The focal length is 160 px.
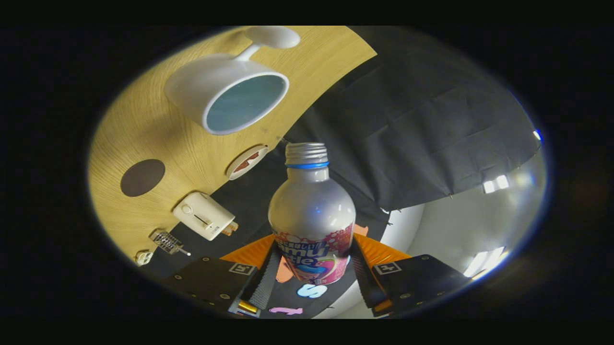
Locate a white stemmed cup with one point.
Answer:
[230, 93]

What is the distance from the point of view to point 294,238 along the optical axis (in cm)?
9.7

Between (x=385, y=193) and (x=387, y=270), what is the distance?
1084mm

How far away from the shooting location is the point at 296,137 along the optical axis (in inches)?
38.25

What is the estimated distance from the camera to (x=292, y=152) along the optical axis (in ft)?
0.326

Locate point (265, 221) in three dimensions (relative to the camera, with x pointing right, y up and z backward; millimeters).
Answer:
(-237, -257, -773)

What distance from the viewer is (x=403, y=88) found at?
1.595ft

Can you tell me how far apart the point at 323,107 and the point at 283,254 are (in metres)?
0.824

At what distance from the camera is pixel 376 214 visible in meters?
1.182

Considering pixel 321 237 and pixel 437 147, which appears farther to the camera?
pixel 437 147

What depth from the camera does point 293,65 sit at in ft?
0.791

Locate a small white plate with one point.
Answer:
(246, 161)

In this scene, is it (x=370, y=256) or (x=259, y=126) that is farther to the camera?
(x=259, y=126)

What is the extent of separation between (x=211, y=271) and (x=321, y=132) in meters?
0.912

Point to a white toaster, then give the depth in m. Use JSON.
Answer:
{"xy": [204, 215], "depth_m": 0.387}

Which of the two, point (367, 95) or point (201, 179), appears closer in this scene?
point (201, 179)

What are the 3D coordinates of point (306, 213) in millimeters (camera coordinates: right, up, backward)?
(-3, -25, -94)

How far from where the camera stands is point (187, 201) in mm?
368

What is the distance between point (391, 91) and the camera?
0.529 m

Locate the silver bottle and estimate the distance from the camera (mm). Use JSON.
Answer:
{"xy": [312, 211], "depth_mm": 94}

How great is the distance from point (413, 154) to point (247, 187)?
0.933 meters

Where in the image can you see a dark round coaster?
[142,178]

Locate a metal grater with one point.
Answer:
[166,242]
